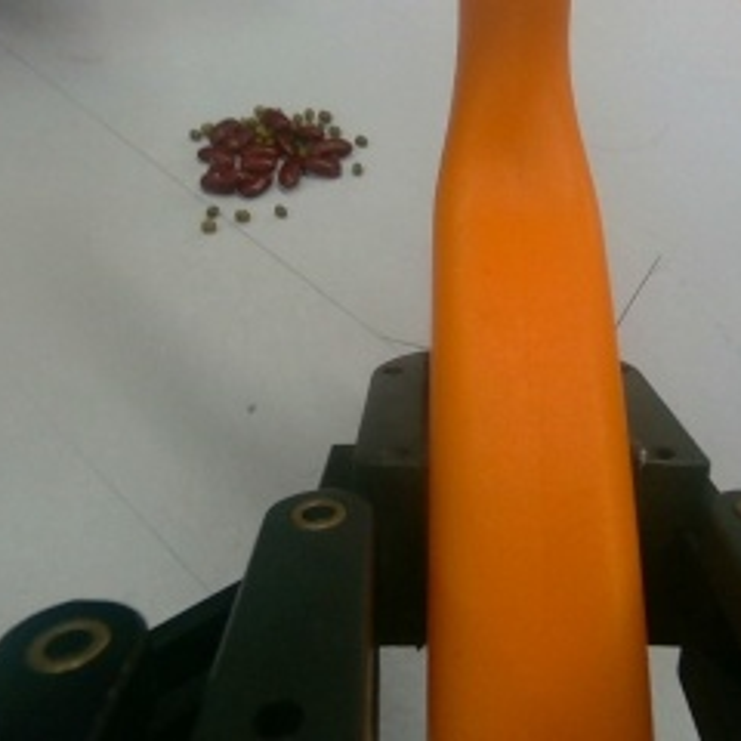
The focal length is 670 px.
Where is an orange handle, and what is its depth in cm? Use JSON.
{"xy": [535, 569], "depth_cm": 7.1}
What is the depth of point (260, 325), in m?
0.23
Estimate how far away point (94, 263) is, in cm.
23.7
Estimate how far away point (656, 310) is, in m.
0.24
